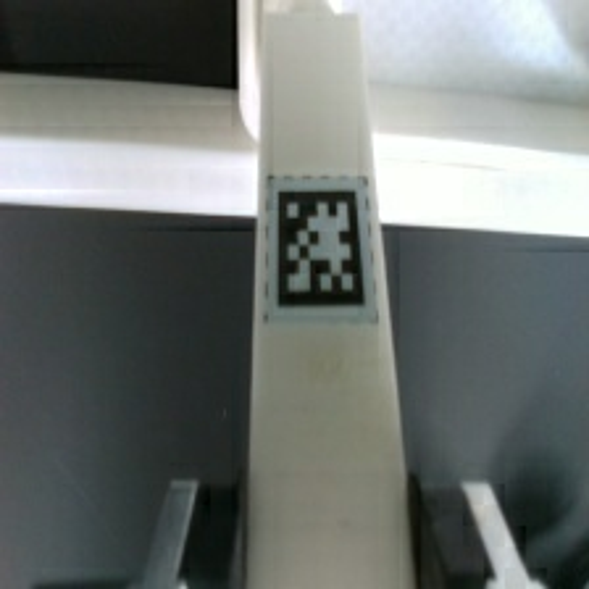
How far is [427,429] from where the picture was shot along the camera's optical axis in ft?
1.05

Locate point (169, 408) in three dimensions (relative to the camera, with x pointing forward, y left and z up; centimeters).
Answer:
(29.7, 9.2, -4.8)

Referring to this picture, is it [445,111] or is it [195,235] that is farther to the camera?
[195,235]

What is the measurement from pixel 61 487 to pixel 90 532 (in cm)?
4.2

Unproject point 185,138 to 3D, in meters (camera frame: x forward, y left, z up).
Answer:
(0.183, 0.050, 0.037)

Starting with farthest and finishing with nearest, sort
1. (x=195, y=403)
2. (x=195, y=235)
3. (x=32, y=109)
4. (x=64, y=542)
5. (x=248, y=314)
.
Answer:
(x=64, y=542) → (x=195, y=403) → (x=248, y=314) → (x=195, y=235) → (x=32, y=109)

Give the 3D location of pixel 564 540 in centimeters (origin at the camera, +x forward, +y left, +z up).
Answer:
(39.9, -25.4, -13.5)

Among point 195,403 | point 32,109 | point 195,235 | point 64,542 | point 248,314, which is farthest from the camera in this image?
point 64,542

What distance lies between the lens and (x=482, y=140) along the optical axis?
18.6 centimetres

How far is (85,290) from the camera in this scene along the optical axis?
0.25m

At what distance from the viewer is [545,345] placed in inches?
11.22

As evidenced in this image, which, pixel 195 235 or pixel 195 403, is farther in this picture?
pixel 195 403

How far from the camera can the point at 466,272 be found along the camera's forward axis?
25.5 cm

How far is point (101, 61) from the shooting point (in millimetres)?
191

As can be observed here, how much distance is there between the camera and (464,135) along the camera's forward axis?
0.610 feet

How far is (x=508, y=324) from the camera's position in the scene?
0.904 ft

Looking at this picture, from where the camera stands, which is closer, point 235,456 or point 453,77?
point 453,77

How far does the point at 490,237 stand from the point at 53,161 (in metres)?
0.23

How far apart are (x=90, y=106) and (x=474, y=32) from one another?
0.17 m

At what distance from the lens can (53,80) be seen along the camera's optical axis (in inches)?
7.46

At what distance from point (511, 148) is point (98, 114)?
0.18 metres

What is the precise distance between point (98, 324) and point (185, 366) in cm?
5.5

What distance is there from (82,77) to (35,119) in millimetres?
24
